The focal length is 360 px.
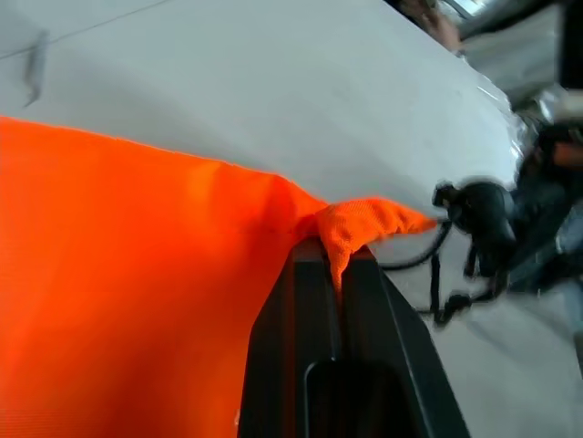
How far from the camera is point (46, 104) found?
0.539ft

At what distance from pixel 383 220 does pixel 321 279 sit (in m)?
0.03

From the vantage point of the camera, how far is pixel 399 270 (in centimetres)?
20.1

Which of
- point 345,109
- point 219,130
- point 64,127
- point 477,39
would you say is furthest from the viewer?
point 477,39

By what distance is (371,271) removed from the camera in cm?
7.0

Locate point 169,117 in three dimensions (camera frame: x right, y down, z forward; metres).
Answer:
(-0.066, -0.056, 0.195)

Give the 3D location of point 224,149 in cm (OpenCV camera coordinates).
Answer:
(-3.7, -3.9, 19.7)

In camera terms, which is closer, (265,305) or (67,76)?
(265,305)

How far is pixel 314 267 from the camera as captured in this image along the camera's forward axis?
0.07 m

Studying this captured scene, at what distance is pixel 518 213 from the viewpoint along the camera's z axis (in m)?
0.14

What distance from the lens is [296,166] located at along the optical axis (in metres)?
0.22

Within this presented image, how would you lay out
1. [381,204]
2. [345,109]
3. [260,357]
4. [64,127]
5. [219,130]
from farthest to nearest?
[345,109] → [219,130] → [64,127] → [381,204] → [260,357]

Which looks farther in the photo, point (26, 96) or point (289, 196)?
point (26, 96)

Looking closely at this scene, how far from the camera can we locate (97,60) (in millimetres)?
195

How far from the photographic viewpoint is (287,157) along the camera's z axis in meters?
0.22

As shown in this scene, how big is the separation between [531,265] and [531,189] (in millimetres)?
31

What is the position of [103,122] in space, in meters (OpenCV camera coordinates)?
(-0.091, -0.047, 0.172)

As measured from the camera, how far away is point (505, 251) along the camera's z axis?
13.2cm

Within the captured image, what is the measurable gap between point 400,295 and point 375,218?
0.03 m

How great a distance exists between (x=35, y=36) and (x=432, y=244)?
253 mm

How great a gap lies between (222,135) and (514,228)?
15.2cm

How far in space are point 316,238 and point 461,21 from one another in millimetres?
1026

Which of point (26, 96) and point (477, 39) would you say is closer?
point (26, 96)
